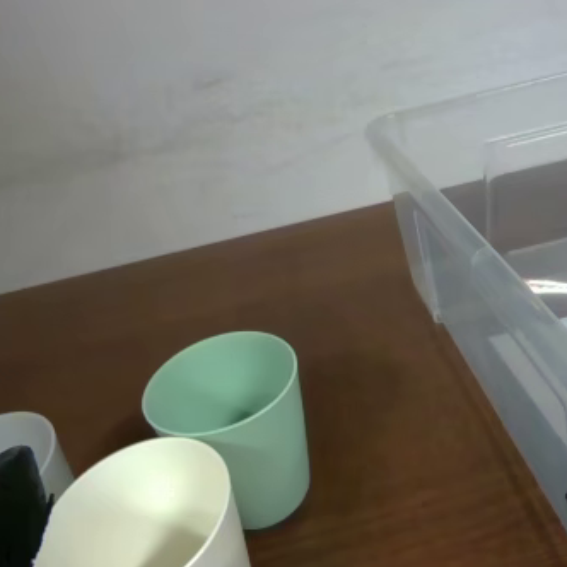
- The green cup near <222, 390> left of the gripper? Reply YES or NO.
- YES
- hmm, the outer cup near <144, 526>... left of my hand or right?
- left
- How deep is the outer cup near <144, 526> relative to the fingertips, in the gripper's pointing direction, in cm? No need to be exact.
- 11 centimeters
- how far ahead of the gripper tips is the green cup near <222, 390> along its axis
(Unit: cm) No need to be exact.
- 19 centimeters
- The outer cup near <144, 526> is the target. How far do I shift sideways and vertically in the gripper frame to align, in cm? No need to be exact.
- left: 8 centimeters and down: 14 centimeters
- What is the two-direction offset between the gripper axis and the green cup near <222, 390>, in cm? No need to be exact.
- left: 5 centimeters and down: 13 centimeters
